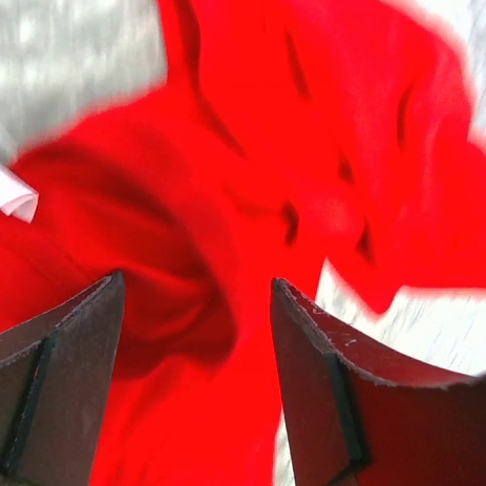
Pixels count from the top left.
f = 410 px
**Distance between end-effector fingertips and the red cloth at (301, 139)? Roughly is fine.**
10 cm.

